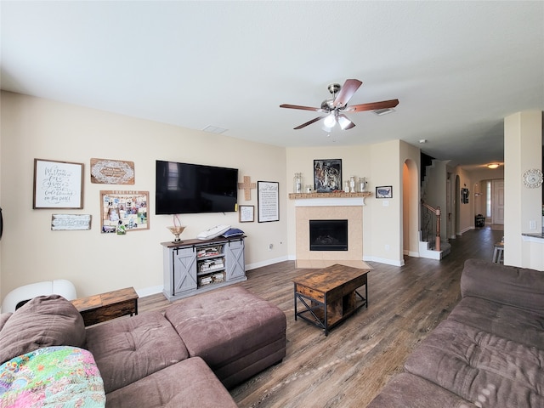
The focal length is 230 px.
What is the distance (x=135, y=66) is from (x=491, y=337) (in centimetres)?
349

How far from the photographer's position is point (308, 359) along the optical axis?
2010 millimetres

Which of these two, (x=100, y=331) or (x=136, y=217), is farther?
(x=136, y=217)

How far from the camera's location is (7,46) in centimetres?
183

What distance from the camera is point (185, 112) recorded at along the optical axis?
10.5 feet

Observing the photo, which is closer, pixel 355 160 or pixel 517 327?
pixel 517 327

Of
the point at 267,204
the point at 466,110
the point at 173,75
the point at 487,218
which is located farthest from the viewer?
the point at 487,218

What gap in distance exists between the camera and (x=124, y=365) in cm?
130

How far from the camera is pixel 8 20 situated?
5.22 feet

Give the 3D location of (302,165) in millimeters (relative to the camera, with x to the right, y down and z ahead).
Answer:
(683, -875, 5281)

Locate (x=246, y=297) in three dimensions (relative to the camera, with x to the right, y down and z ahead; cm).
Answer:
(-23, 86, 215)

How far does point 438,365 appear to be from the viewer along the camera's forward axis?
1.29m

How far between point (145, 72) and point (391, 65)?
89.8 inches

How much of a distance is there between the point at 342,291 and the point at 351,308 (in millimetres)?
474

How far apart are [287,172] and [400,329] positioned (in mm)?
3635

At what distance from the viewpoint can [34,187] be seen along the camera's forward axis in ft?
8.75

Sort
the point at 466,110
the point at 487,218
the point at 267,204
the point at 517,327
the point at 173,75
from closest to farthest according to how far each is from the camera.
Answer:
the point at 517,327 → the point at 173,75 → the point at 466,110 → the point at 267,204 → the point at 487,218

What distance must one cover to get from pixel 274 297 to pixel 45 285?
8.78 ft

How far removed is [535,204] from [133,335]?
489 centimetres

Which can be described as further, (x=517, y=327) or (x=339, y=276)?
(x=339, y=276)

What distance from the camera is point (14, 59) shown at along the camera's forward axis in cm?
200

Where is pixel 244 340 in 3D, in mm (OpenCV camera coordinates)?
(-198, 976, 1670)

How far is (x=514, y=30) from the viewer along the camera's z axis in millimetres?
1694
